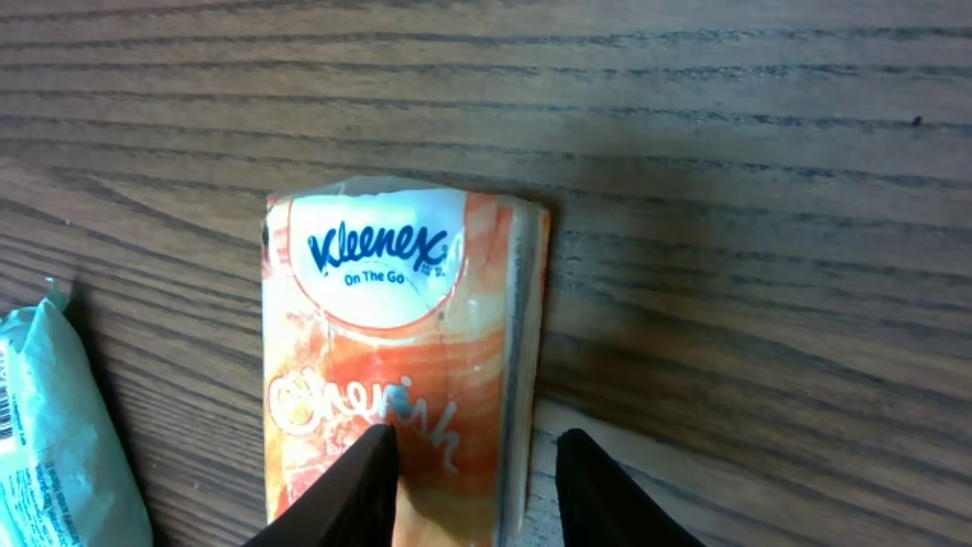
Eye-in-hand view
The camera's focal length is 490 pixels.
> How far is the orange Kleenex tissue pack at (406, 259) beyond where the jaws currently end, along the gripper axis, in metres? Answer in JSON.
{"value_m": 0.010}
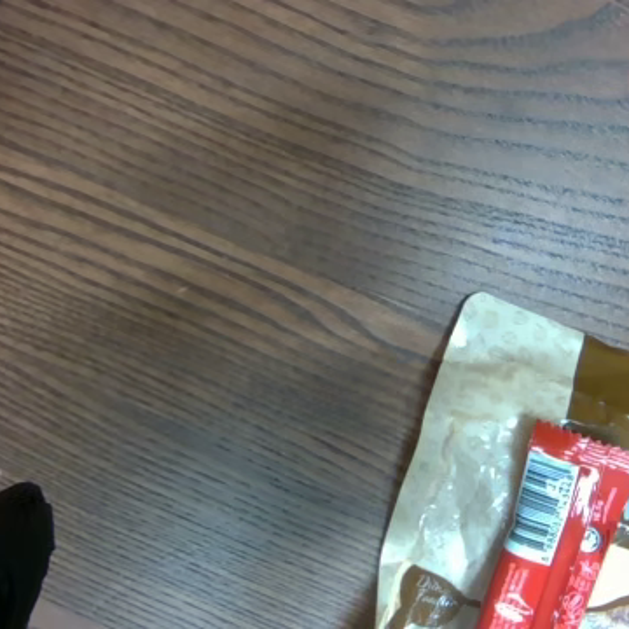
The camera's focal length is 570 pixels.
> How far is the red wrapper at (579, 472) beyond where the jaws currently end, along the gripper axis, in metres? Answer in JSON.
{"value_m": 0.063}
